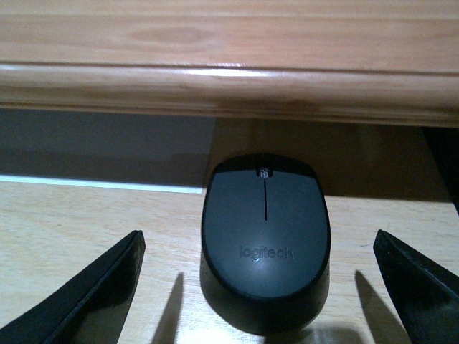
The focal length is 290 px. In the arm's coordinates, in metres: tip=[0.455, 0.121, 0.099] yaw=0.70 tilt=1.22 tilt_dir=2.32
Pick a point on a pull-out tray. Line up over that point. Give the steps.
Pull-out tray: pixel (72, 222)
Spot straight below the gripper: (254, 261)
Gap right in the image ≈ -0.102 m
Gap up in the image ≈ 0.035 m
Image right, in the arm's axes = (cos(yaw), sin(yaw)) = (cos(0.70), sin(0.70)) = (0.765, 0.644)
Image up, in the arm's axes = (-sin(yaw), cos(yaw)) = (-0.644, 0.765)
Move = gap right · image right + gap up · image up = -0.102 · (0.765, 0.644) + 0.035 · (-0.644, 0.765) = (-0.101, -0.039) m
Target = tip + move = (0.455, 0.121) + (-0.101, -0.039) = (0.354, 0.082) m
Length of the move = √((-0.101)² + (-0.039)²) = 0.108 m
Lined up before moving (within 0.02 m)? 0.108 ≥ 0.02, so no
